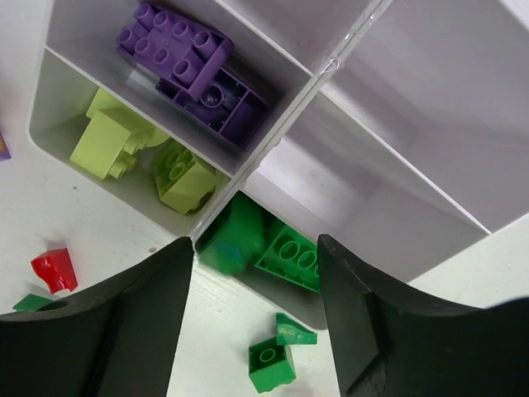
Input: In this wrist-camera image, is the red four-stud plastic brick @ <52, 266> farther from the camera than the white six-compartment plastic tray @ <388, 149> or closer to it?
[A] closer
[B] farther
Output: [B] farther
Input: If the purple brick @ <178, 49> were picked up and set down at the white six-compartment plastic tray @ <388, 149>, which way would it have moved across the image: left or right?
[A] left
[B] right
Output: [B] right
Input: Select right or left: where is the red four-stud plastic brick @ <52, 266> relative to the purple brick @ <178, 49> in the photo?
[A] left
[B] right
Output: [A] left
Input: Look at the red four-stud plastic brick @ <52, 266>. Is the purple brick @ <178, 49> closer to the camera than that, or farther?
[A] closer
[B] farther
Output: [A] closer
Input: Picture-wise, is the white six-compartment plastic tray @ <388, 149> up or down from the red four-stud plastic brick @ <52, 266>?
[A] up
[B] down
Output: [A] up
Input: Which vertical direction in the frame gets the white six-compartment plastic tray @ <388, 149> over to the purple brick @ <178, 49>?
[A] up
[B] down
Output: [A] up
